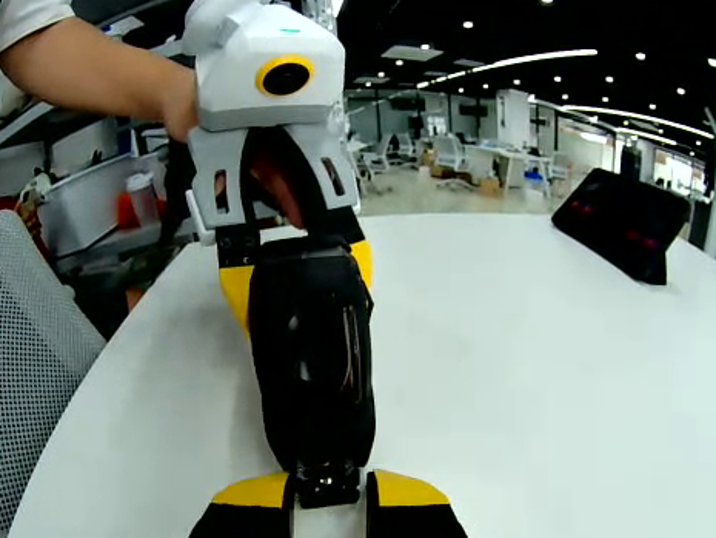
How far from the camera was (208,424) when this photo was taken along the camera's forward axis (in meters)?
0.15

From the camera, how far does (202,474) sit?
0.383 ft

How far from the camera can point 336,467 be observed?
4.25 inches

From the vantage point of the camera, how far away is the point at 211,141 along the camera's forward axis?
15.3 cm

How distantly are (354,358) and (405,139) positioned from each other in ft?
18.62

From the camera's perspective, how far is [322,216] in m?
0.18

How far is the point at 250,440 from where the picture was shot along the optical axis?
0.463ft

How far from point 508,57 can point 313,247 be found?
5.61 metres

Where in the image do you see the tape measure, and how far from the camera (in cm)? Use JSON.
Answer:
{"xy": [314, 358], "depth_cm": 11.2}

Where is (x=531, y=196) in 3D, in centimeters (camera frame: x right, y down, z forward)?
(222.0, -97.4, 368.5)

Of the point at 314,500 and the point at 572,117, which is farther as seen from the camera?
the point at 572,117

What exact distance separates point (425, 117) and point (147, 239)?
548.1 centimetres

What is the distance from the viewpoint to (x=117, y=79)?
0.17 metres

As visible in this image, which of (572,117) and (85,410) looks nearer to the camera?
(85,410)

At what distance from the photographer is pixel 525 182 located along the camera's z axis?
386.0cm

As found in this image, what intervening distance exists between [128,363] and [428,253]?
0.31 meters

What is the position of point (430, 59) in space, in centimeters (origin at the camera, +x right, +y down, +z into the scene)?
(123.5, -344.8, 445.2)

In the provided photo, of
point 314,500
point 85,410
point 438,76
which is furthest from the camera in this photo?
point 438,76
